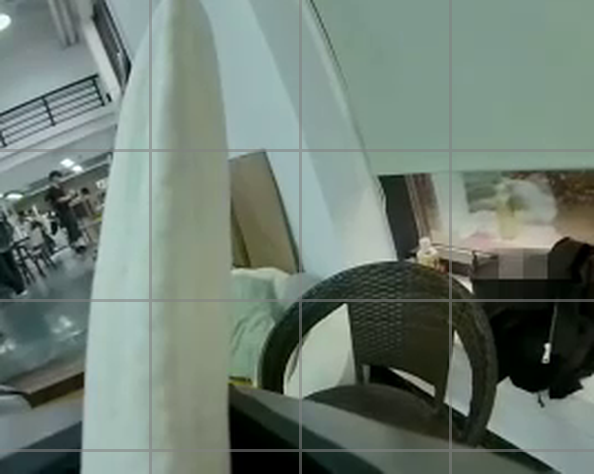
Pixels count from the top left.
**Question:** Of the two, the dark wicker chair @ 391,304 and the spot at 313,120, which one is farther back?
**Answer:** the spot at 313,120

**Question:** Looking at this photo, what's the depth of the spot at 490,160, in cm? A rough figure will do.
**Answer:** approximately 83 cm

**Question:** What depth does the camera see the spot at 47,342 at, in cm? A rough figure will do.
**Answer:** approximately 196 cm

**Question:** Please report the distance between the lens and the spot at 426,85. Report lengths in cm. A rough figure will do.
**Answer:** approximately 89 cm

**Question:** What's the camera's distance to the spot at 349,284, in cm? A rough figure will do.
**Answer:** approximately 89 cm

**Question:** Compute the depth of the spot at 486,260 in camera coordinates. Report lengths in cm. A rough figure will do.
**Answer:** approximately 85 cm

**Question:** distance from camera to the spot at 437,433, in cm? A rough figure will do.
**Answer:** approximately 72 cm

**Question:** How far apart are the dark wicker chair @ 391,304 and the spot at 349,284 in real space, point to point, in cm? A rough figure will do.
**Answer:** approximately 12 cm

